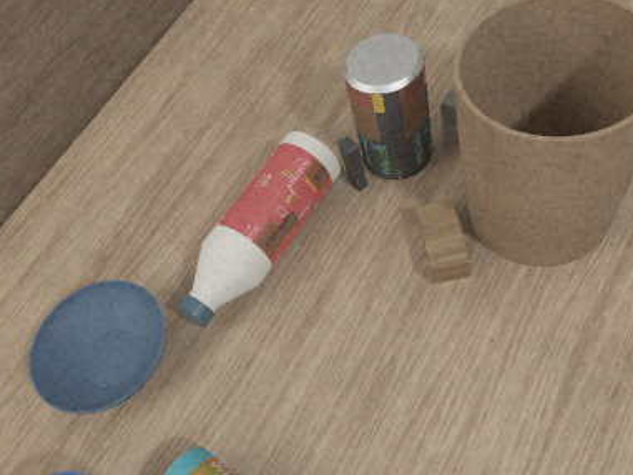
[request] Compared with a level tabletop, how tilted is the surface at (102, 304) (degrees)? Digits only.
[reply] 40
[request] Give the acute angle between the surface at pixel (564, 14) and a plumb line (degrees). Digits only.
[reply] 0
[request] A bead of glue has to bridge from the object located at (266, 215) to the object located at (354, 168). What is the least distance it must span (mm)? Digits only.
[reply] 5
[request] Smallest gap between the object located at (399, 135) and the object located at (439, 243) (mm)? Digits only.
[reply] 48
